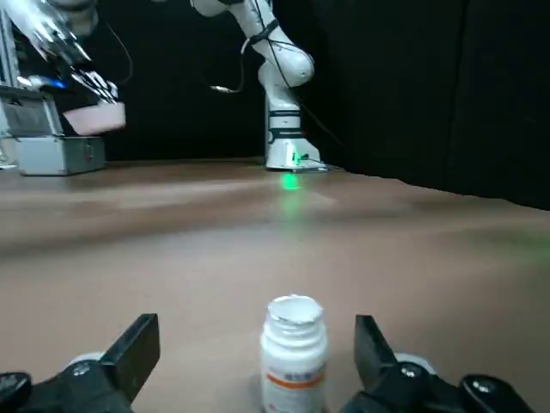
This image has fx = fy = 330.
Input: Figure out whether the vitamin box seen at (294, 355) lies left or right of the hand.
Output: Right
